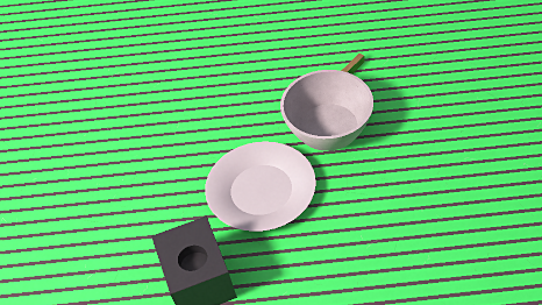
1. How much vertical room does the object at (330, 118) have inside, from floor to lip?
about 4.7 cm
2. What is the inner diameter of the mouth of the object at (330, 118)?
about 11.9 cm
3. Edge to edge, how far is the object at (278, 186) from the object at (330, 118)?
about 1.5 cm
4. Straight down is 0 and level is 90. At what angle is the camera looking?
about 40 degrees
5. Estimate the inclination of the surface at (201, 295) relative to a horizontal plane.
about 90 degrees
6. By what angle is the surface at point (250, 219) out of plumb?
about 69 degrees
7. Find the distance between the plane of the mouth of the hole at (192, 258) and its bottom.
about 1.6 cm
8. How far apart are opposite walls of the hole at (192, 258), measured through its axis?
about 3.5 cm
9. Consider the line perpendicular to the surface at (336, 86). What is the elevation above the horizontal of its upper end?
about 22 degrees
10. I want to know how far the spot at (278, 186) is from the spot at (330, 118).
about 14.0 cm
